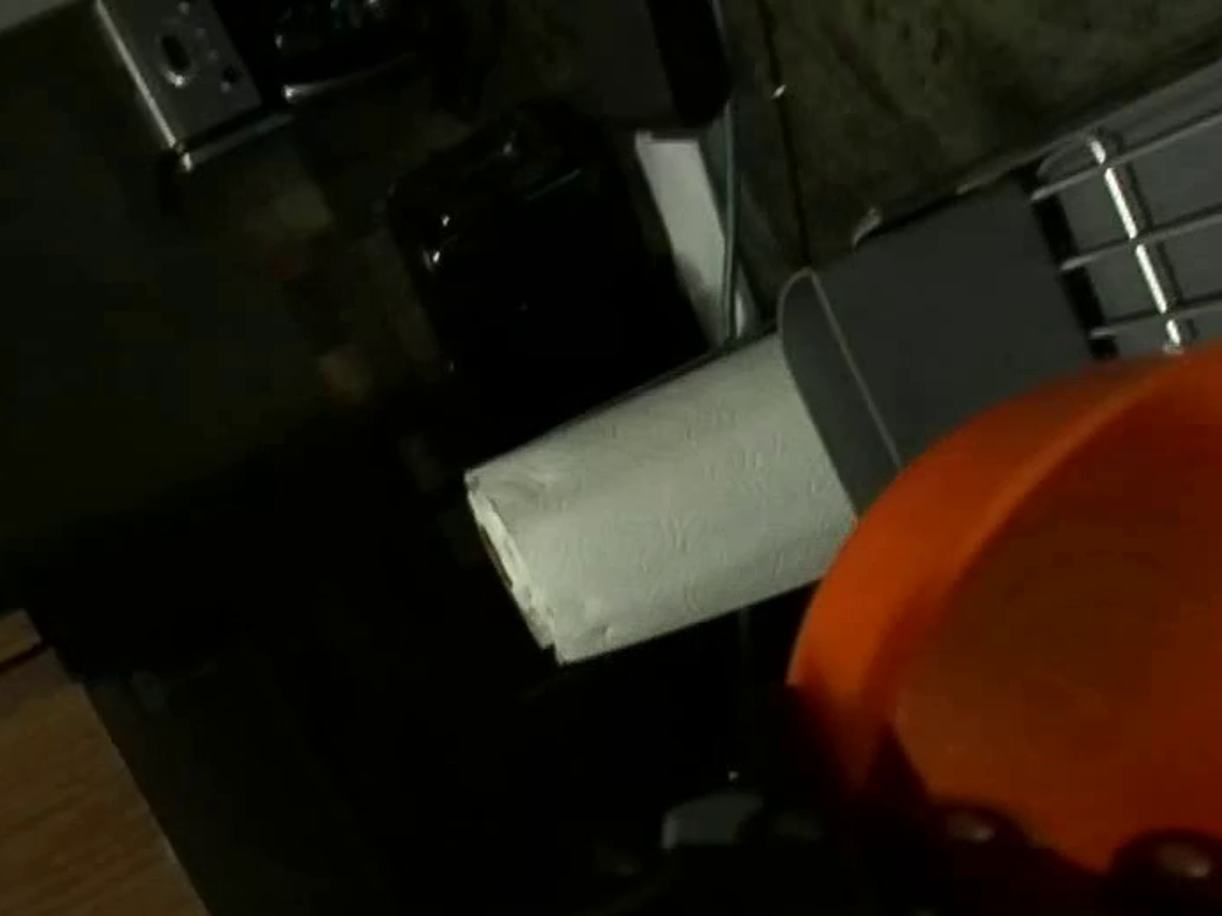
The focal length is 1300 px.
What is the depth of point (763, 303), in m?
0.997
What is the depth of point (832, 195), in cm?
81.9
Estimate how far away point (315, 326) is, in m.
1.622
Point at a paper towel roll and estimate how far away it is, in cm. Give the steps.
Position in the image: (664, 510)
Edge pixels: (615, 404), (709, 615)
Span in the image = sqrt((709 - 615)**2 + (615 - 404)**2) = 231 px
True span ~ 13.3 cm
Distance from the camera = focal length * true span / span in the image = 1300 * 13.3 / 231 = 74.8 cm
